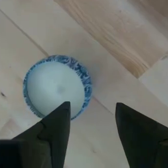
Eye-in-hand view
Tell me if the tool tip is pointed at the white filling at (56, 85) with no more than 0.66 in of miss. no
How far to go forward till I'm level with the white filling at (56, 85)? about 3.5 cm
